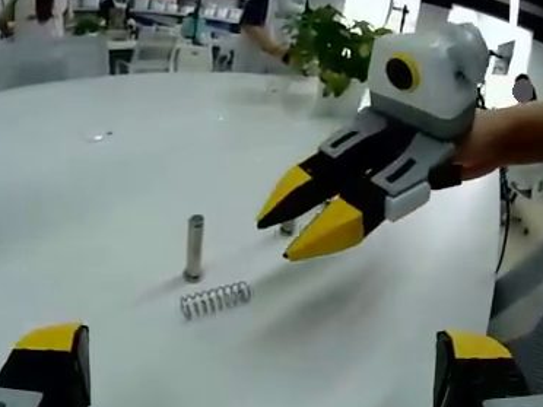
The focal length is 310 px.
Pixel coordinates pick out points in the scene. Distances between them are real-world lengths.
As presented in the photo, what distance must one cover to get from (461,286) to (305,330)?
0.633ft

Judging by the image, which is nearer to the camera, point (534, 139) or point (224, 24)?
point (534, 139)

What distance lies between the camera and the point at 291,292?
0.25 m

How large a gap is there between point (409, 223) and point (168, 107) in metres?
0.56

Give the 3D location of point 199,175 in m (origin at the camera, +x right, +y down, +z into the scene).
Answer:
(-0.094, -0.036, 0.395)

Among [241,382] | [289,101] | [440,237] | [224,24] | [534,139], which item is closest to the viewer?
[241,382]

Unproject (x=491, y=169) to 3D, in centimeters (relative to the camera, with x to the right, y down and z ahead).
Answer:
(19.3, -2.7, 22.0)

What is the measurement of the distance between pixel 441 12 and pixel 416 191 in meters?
5.52

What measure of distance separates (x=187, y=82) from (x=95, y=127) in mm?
575

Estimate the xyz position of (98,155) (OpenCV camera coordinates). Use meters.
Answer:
(-0.251, -0.068, 0.395)

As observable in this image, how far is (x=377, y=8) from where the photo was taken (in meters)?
4.37

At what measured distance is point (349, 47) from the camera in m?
0.75

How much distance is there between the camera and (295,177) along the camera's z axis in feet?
0.68

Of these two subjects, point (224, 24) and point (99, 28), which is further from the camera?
point (224, 24)

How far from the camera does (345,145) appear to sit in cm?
21.4

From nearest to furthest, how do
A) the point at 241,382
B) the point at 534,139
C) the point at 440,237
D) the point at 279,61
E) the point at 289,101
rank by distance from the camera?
the point at 241,382 < the point at 534,139 < the point at 440,237 < the point at 289,101 < the point at 279,61

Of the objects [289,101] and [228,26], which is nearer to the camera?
[289,101]

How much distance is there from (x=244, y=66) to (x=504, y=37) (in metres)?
4.61

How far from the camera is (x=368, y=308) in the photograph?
242 mm

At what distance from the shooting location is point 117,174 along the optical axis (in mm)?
358

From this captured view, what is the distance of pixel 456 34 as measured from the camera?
15.4 cm

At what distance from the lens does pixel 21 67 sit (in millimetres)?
696

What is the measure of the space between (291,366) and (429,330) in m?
0.13
